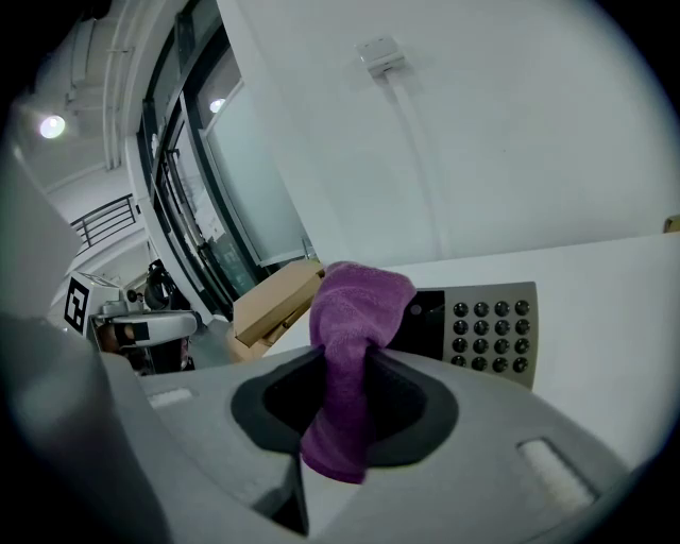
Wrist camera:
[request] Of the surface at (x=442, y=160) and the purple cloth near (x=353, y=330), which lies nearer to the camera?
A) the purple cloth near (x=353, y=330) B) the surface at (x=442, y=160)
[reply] A
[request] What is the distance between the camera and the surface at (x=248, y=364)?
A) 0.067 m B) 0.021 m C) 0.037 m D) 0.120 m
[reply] A
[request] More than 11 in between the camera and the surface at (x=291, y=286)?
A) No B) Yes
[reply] B
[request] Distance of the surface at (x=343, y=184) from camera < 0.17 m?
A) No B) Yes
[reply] A
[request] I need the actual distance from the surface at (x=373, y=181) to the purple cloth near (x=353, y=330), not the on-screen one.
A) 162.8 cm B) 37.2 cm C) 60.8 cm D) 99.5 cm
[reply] B
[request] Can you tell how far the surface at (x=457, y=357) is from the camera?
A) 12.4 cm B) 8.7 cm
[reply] B
